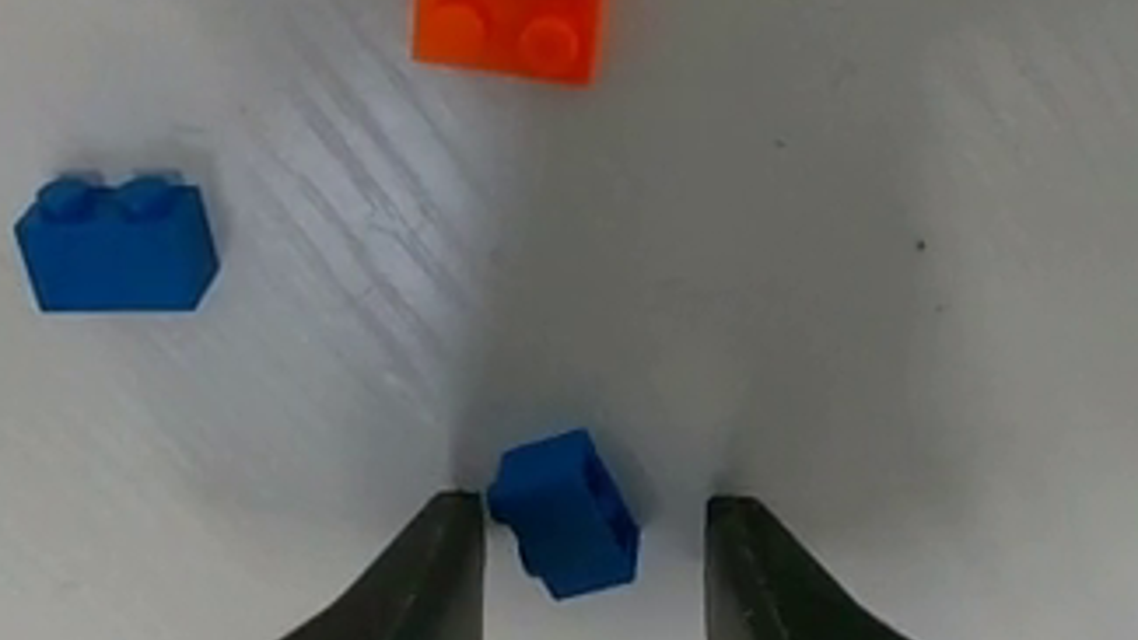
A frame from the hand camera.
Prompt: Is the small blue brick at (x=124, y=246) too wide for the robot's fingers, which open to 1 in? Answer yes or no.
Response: No.

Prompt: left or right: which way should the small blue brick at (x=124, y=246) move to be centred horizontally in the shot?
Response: Right.

